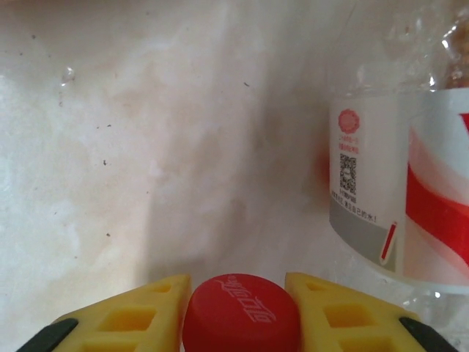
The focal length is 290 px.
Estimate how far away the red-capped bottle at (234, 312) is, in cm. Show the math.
True span ≈ 2.9 cm
Edges: (186, 312), (298, 312)
Span in pixels = 298 - 186 = 112 px
Depth = focal length * true span / span in pixels = 290 * 2.9 / 112 = 7.5 cm
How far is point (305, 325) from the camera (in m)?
0.068
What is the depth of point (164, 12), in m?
0.088
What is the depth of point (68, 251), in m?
0.091
